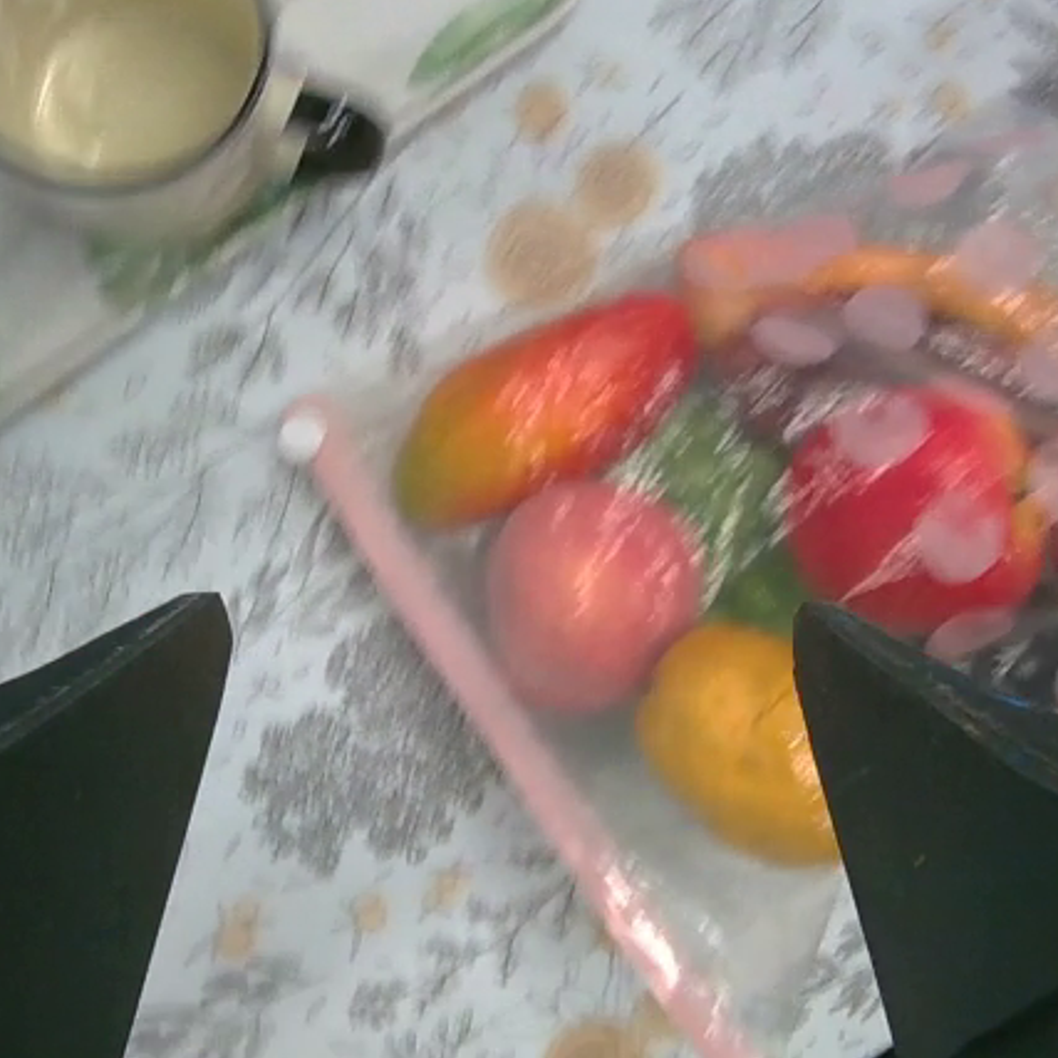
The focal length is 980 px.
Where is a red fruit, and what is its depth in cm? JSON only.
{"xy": [913, 536], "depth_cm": 27.6}
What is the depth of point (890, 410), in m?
0.289
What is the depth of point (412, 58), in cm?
34.7
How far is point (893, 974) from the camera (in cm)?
11.1
